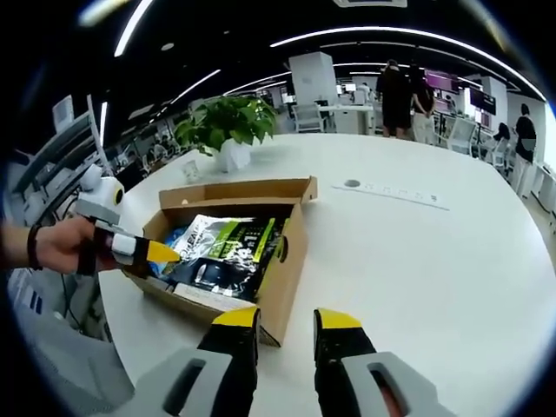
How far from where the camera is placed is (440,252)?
8.58 inches

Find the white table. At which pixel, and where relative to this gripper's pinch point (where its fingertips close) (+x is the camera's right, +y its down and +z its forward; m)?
[435,261], offset (0.218, 0.002, 0.082)

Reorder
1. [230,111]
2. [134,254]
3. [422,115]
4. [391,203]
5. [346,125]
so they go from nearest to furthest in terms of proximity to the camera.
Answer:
[134,254]
[391,203]
[230,111]
[422,115]
[346,125]

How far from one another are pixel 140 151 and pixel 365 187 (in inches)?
252.14

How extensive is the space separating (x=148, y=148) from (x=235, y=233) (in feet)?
20.816

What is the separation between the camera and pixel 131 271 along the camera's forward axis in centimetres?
23.3

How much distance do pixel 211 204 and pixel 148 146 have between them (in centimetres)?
629.9

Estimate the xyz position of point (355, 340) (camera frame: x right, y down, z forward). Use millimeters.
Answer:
(32, 54, 67)

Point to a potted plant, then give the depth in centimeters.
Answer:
[224, 131], 52.5 centimeters

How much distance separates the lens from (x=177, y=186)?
702mm

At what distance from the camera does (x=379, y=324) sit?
0.169m

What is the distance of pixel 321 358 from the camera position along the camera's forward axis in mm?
61

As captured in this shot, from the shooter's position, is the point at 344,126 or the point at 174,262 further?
the point at 344,126

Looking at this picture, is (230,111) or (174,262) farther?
(230,111)

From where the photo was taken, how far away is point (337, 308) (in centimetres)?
20.0

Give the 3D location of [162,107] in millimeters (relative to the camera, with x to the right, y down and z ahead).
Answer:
(-4016, -3768, 4032)

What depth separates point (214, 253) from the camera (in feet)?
0.695

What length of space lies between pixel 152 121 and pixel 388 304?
6.774 metres

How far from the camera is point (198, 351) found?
5.5 centimetres
